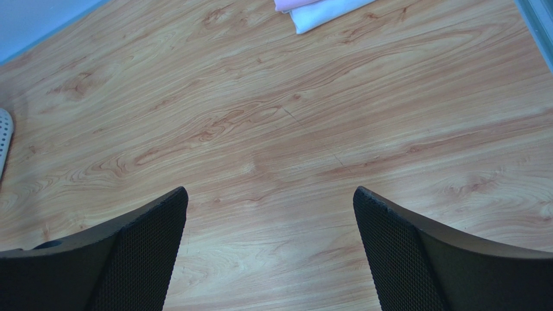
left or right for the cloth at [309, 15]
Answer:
Right.
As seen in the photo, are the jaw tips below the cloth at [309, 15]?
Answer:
Yes.
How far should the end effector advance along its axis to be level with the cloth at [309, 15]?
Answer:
29.2 centimeters.
